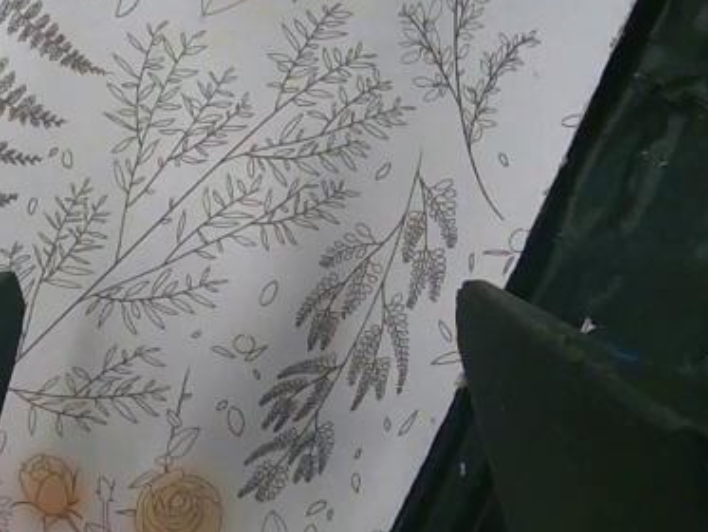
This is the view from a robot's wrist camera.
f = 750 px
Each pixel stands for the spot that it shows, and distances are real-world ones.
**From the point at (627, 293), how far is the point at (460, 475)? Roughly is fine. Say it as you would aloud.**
three inches

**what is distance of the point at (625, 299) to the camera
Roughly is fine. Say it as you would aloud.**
nine inches

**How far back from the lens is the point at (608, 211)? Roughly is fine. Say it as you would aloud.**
nine inches

